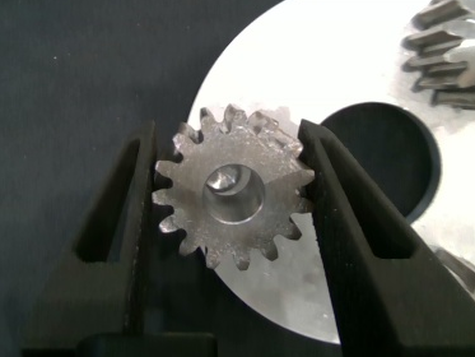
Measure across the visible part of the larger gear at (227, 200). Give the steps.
True span ≈ 3.8 cm
Endpoints: (203, 249), (269, 117)
Span in pixels = √((269 - 203)² + (249 - 117)²) = 148 px
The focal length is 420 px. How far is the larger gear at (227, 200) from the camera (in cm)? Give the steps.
Distance from the camera = focal length × true span / span in pixels = 420 × 3.8 / 148 = 10.8 cm
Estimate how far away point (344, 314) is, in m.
0.087
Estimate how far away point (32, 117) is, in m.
0.174
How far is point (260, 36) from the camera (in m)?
0.153
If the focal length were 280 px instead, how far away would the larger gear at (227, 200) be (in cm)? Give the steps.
Distance from the camera = focal length × true span / span in pixels = 280 × 3.8 / 148 = 7.2 cm
